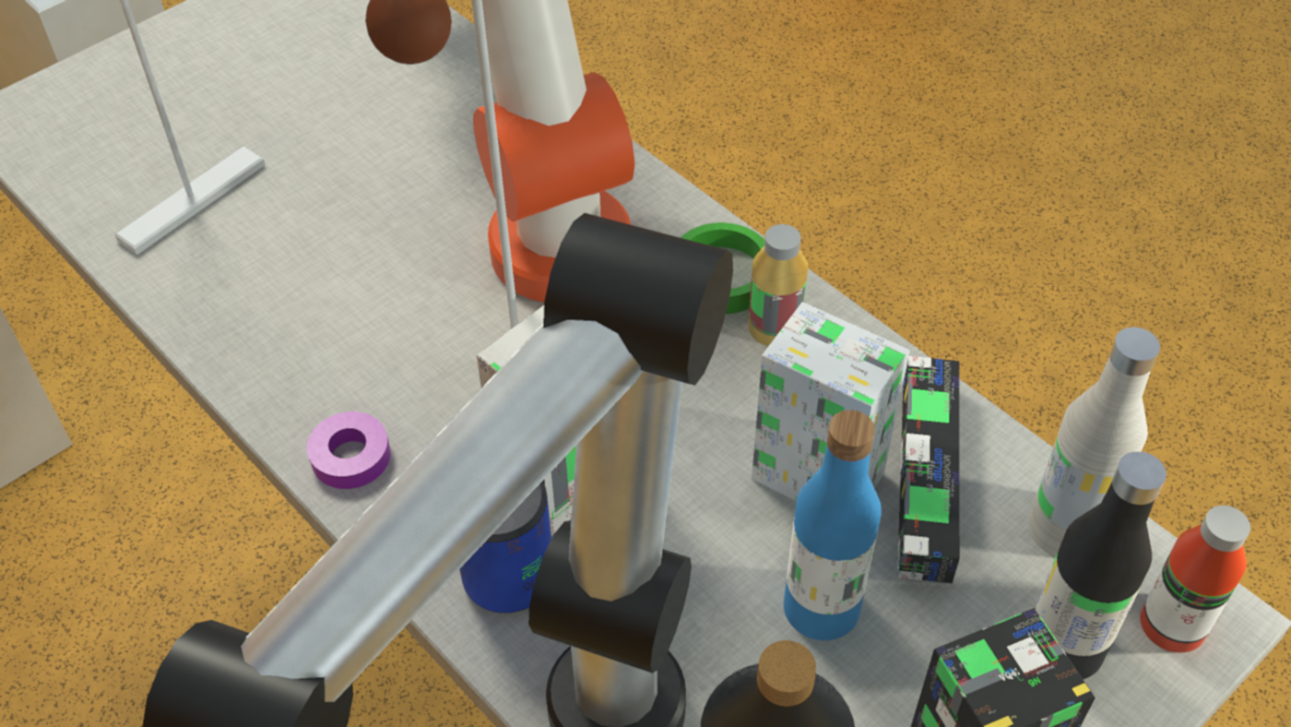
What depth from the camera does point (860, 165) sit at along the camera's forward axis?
2.713 metres

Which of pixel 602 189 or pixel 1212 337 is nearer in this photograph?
pixel 602 189

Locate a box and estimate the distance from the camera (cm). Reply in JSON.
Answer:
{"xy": [929, 471], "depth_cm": 116.9}

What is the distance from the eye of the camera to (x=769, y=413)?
3.718 ft

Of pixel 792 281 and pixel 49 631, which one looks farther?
pixel 49 631

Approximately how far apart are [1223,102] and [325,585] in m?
2.491

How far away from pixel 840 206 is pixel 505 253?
165.0 centimetres

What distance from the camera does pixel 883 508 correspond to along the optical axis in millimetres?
1192

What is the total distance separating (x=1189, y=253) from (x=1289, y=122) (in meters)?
0.440

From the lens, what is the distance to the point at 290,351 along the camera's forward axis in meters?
1.304

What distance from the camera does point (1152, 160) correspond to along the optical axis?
271.5 centimetres

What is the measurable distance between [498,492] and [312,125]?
0.823 meters

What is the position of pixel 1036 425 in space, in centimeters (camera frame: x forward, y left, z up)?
(232.5, -62.4, -9.9)

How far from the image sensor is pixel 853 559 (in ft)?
3.376

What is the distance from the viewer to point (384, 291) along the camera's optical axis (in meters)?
1.350

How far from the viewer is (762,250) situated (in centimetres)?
124.7

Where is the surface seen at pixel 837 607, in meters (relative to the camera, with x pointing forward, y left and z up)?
(1.078, -0.142, -0.181)

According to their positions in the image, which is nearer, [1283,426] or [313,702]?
[313,702]
